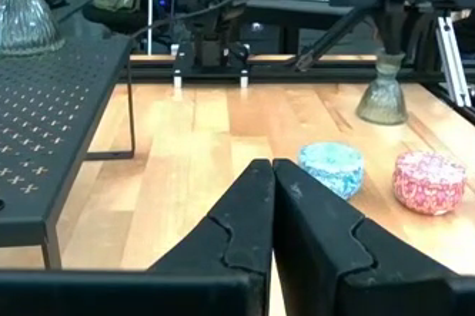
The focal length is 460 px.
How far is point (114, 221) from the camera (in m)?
0.405
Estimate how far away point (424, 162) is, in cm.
43.1
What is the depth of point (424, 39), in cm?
74.2
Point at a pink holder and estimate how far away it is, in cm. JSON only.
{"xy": [428, 177], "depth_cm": 41.3}
